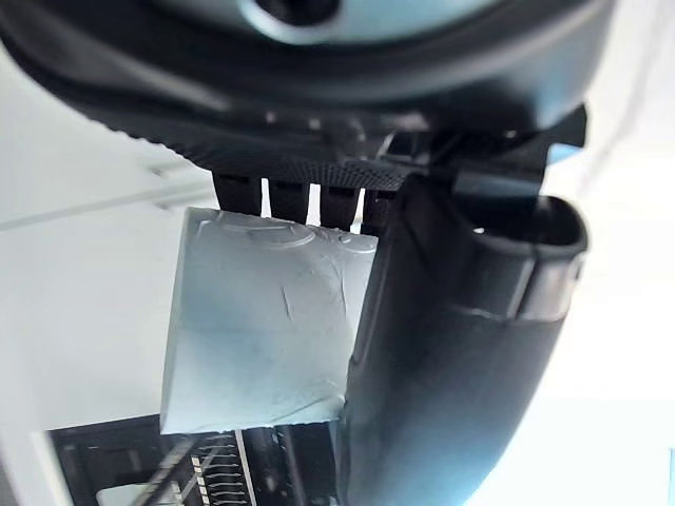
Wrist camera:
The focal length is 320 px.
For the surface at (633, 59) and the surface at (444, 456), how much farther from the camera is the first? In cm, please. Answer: 47.2 cm
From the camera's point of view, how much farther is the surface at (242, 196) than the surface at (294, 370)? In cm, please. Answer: 2.3 cm
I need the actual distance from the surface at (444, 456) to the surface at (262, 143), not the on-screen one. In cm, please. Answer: 7.3 cm
